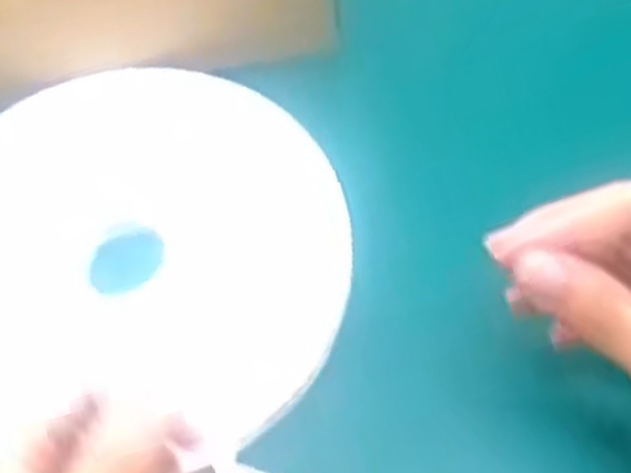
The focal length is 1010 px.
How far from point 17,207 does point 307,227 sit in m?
0.125

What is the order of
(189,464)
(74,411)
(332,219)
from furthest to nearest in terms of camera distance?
(332,219) > (189,464) > (74,411)

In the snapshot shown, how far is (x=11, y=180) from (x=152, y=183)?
6.2 centimetres

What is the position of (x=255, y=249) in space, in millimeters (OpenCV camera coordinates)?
(-25, 5, 418)

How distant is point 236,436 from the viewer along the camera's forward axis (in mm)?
376

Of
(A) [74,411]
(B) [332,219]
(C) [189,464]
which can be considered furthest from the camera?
(B) [332,219]

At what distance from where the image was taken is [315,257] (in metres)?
0.410

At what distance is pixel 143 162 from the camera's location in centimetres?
44.4

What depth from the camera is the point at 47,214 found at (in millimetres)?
430

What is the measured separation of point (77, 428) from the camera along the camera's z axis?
0.297m

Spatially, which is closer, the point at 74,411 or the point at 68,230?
the point at 74,411

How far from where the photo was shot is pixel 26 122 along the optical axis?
1.488ft

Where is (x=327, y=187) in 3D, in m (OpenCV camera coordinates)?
(0.005, -0.021, 0.423)

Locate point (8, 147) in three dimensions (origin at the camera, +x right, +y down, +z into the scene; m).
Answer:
(-0.137, -0.040, 0.448)

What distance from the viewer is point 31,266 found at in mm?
416

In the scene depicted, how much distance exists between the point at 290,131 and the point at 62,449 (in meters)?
0.192

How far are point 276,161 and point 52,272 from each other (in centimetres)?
10.5

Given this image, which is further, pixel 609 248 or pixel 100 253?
pixel 100 253

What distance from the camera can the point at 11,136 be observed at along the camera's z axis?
450mm

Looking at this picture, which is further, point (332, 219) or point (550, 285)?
point (332, 219)

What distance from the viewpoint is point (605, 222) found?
0.317 m

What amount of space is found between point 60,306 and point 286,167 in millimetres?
111

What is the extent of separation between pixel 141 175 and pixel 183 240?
0.039 meters
